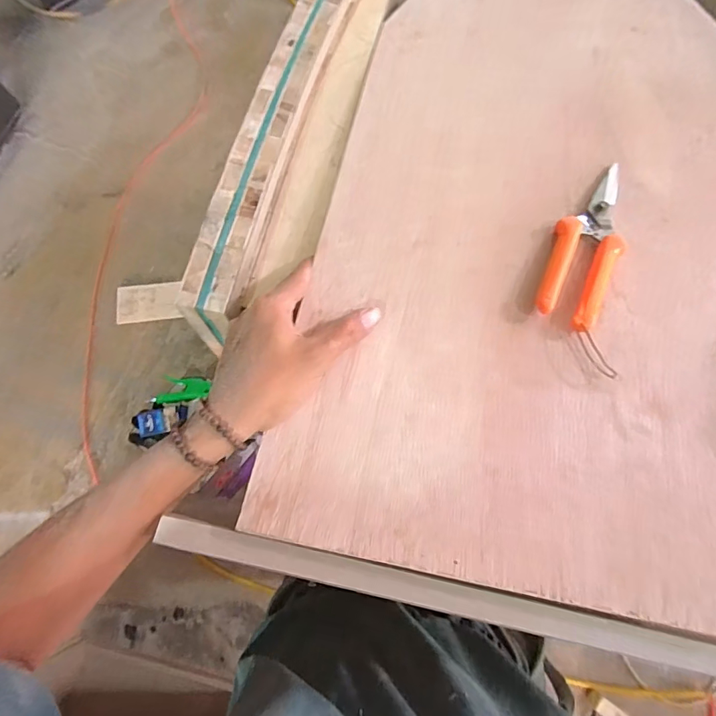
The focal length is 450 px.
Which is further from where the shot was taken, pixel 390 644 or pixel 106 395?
pixel 106 395

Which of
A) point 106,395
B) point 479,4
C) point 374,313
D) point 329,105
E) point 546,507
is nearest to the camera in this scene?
point 546,507

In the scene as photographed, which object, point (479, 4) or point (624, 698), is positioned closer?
point (479, 4)

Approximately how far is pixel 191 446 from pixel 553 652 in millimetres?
1526

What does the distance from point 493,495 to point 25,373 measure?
6.526ft

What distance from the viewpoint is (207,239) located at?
37.5 centimetres

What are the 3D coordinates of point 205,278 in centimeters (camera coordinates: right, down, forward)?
(-12.2, -6.4, 36.3)

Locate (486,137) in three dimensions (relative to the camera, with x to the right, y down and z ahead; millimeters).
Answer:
(123, -211, 435)

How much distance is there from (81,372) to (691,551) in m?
1.93

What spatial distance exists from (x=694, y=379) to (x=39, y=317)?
2.10m

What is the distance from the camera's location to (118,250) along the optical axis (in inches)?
70.67

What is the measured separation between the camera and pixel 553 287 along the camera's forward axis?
357 mm

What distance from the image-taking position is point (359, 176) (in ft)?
1.36

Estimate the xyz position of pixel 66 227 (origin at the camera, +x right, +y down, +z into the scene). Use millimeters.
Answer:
(-1202, -537, 1873)

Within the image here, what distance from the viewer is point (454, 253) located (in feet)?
1.26

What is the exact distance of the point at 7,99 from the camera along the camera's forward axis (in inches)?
79.01

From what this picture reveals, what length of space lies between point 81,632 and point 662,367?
172.9 cm

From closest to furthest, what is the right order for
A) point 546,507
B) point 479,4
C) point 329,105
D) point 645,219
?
1. point 546,507
2. point 645,219
3. point 329,105
4. point 479,4

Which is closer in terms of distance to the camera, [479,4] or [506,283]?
[506,283]

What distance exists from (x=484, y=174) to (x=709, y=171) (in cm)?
21.7

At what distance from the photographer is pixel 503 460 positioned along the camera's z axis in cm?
31.4

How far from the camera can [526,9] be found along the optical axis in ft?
1.72

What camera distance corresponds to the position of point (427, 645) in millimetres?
341
